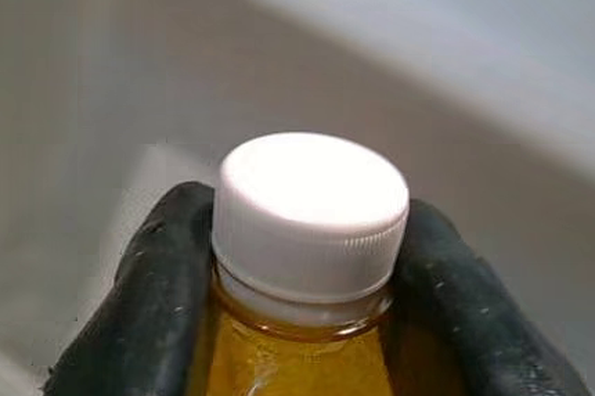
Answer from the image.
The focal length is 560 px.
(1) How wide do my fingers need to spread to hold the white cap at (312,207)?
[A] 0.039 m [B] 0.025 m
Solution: B
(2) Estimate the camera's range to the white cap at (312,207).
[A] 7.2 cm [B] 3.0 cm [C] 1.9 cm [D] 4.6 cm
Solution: A
